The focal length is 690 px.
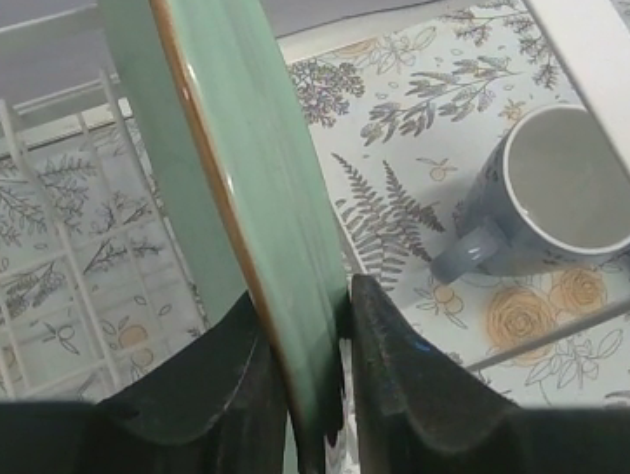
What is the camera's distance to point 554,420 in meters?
0.03

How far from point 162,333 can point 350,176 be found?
125mm

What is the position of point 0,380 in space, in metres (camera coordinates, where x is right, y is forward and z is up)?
(-0.141, 0.309, -0.064)

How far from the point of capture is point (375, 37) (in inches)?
15.99

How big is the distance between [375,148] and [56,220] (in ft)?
0.55

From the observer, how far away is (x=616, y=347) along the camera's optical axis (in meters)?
0.36

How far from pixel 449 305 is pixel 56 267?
0.20 m

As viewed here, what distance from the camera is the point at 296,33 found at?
1.312 feet

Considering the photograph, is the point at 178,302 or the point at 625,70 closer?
the point at 625,70

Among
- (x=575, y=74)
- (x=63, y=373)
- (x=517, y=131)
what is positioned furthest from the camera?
(x=63, y=373)

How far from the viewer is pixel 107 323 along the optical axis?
1.061ft

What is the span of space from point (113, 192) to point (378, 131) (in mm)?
144

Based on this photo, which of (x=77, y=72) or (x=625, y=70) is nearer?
(x=625, y=70)

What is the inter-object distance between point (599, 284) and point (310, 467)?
301mm

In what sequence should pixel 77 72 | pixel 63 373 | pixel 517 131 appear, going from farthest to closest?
1. pixel 77 72
2. pixel 63 373
3. pixel 517 131

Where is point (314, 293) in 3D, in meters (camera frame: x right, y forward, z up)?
(0.000, 0.119, -0.010)

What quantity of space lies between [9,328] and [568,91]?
1.081ft

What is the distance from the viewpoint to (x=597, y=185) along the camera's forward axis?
29.5 centimetres

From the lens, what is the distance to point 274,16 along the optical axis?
0.38 metres

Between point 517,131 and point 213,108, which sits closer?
point 213,108

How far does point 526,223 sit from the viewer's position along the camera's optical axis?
274 millimetres

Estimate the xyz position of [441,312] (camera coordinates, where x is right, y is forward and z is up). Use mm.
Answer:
(64, 349, -38)

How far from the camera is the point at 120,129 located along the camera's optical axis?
338mm
